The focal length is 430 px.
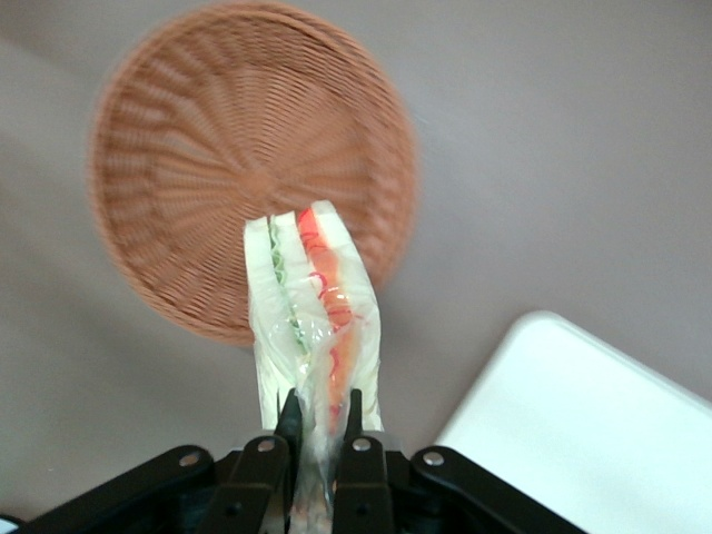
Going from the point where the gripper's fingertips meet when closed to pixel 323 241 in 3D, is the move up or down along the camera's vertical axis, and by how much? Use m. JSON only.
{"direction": "up", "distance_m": 0.067}

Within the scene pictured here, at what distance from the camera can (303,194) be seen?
1.351 ft

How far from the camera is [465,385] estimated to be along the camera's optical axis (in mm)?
446

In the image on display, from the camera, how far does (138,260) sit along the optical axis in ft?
1.327

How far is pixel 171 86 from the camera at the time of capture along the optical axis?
0.390 meters

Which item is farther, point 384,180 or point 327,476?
point 384,180

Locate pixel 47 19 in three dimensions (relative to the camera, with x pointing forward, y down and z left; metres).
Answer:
(0.414, -0.243, 0.299)

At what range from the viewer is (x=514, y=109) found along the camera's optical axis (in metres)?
0.401

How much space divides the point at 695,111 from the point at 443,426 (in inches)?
15.12

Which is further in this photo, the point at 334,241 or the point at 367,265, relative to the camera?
the point at 367,265

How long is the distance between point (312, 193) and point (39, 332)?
337mm

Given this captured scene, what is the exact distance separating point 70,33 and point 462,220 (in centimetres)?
41.9

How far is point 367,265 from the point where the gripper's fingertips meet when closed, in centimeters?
22.6

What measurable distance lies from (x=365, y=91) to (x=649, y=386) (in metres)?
0.397

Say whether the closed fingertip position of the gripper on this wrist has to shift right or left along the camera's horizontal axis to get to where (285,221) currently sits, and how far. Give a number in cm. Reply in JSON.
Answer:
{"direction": "left", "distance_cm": 2.5}

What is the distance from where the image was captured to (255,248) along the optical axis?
204 mm

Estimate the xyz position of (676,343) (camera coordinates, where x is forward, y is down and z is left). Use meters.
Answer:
(0.425, 0.070, -0.315)

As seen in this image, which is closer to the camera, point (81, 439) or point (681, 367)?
point (681, 367)

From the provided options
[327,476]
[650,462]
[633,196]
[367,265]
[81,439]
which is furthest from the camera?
[81,439]

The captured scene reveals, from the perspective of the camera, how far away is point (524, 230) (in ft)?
1.371

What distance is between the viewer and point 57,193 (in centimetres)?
43.9

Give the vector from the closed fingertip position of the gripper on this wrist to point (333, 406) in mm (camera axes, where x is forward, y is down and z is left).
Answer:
(-16, -6, -3)

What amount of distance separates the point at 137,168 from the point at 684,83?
20.11 inches

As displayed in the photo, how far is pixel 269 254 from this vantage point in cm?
20.0

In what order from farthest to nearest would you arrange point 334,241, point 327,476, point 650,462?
point 650,462 → point 334,241 → point 327,476

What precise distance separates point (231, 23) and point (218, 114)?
79 millimetres

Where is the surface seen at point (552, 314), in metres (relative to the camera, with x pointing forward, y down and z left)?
(0.428, 0.041, -0.192)
